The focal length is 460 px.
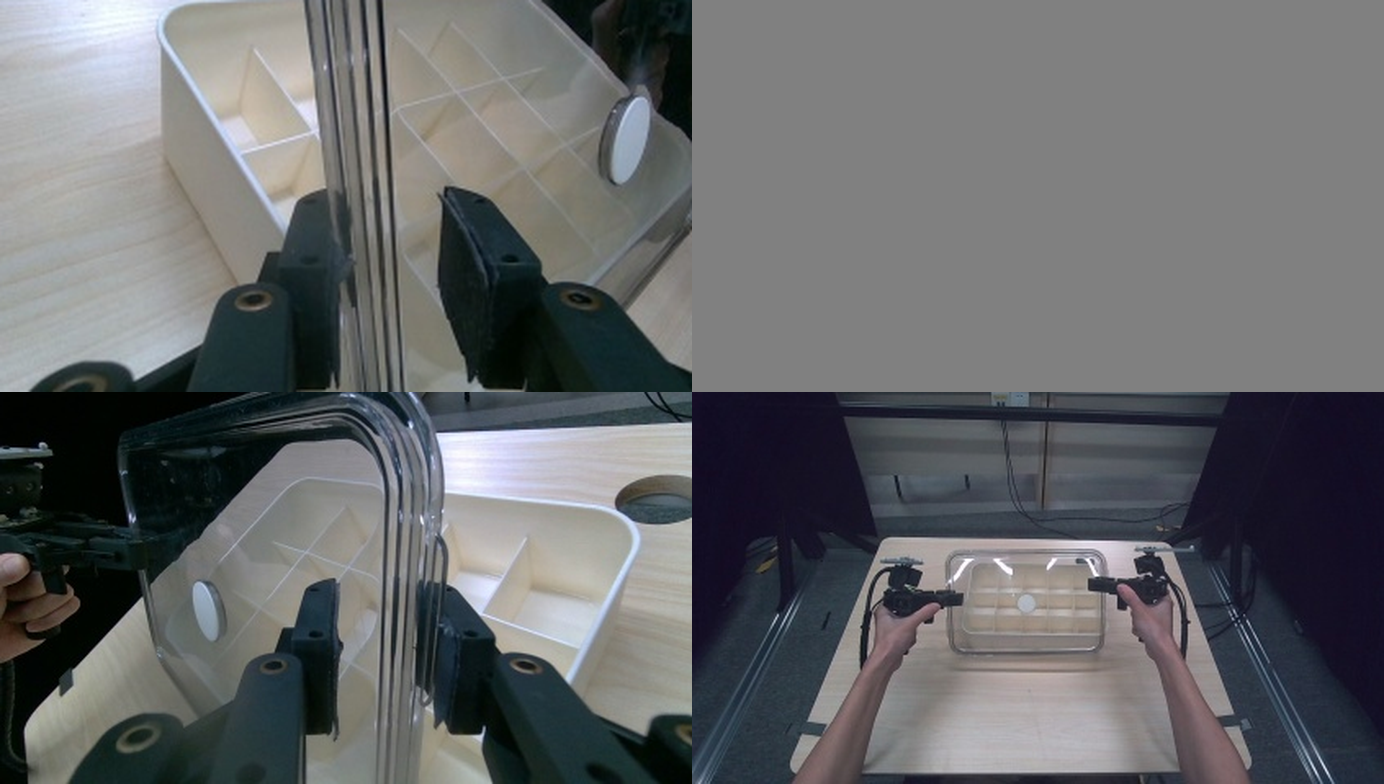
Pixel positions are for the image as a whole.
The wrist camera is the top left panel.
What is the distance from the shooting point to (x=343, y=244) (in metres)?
0.092

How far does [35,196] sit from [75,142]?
3.5 centimetres

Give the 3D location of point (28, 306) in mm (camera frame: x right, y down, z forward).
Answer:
(-127, 44, 183)

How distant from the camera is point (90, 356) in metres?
0.181

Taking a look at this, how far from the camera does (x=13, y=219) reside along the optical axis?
200mm

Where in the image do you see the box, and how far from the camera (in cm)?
(206, 187), 20.7 cm

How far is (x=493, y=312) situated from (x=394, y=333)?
0.093 feet

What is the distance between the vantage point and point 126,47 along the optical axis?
278 millimetres

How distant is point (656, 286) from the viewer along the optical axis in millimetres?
342

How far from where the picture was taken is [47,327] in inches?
7.15

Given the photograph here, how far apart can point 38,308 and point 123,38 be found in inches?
6.76

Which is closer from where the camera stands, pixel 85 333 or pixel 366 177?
pixel 366 177

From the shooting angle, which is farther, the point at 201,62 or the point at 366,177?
the point at 201,62

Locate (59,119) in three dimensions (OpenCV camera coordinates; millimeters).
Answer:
(-146, -39, 234)

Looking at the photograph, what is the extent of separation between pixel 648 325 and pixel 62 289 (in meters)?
0.356

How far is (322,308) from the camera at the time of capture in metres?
0.077

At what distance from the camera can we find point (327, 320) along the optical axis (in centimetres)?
7.7

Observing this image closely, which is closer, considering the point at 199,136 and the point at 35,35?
the point at 199,136
